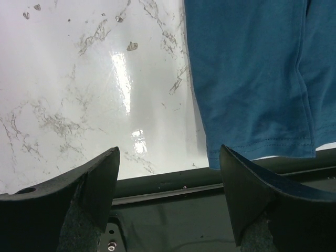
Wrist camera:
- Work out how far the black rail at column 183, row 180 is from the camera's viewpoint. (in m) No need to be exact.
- About 0.24 m from the camera.
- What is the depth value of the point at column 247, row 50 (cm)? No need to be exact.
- Roughly 19 cm.
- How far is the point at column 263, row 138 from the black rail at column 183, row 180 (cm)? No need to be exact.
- They're about 10 cm apart.
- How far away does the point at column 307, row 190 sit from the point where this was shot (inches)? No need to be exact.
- Around 3 in.
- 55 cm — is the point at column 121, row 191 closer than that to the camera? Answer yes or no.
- yes
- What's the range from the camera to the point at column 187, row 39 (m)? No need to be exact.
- Maybe 0.19 m.
